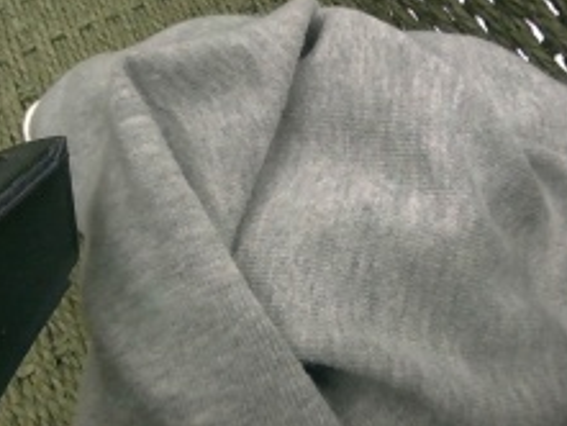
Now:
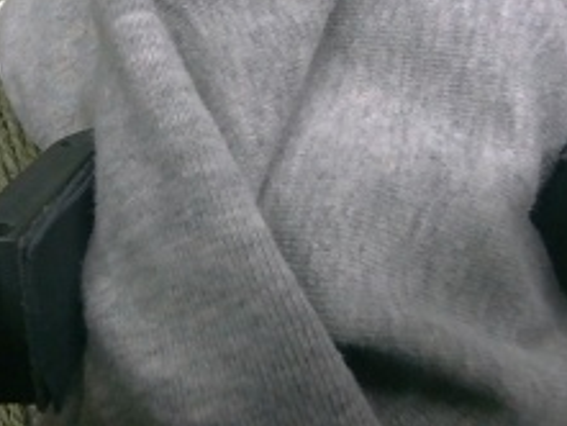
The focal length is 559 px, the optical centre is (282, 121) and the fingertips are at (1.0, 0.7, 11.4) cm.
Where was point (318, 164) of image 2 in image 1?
[276, 224]
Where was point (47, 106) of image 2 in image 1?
[76, 189]
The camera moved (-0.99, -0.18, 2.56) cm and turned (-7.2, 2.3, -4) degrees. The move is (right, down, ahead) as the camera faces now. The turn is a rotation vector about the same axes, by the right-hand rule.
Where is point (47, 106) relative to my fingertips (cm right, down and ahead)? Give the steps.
In image 1: (76, 189)
Lens distortion: small
Without the rotation = (76, 189) rotated by (7.2, -2.3, 4) degrees = (50, 104)
Disparity in x = 50 - 47 = 3 px, too small to triangulate
Estimated depth ~ 13.1 cm
Right of the camera = (x - centre x) * depth / focal length = (47 - 282) * 13.1 / 559 = -5.5 cm
Down from the camera = (y - centre y) * depth / focal length = (106 - 121) * 13.1 / 559 = -0.4 cm
From the fingertips = (right, down, depth) - fingertips = (-5.5, -0.4, 13.1) - (1.0, 0.7, 11.4) = (-6.5, -1.1, 1.7) cm
Between the fingers? no
